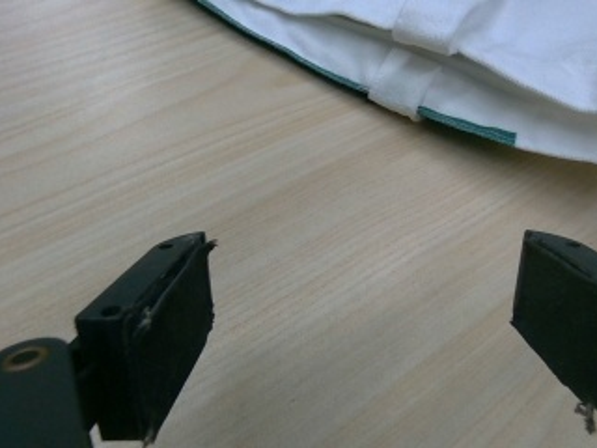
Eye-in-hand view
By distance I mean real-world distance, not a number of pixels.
What's the distance between pixel (38, 236) and pixel (586, 133)? Round it. -> 21cm
How far away from the viewer does pixel (409, 398) sit? Round it. -> 12cm
I want to know how far pixel (68, 279) is from pixel (336, 350). Round it. -> 9cm
Work out how far pixel (409, 398) is from pixel (454, 226). Round it. -> 7cm
Assess if pixel (336, 350) is at a larger distance from the camera than pixel (454, 226). -> no
Say the depth of pixel (586, 133). Round it. -> 15cm
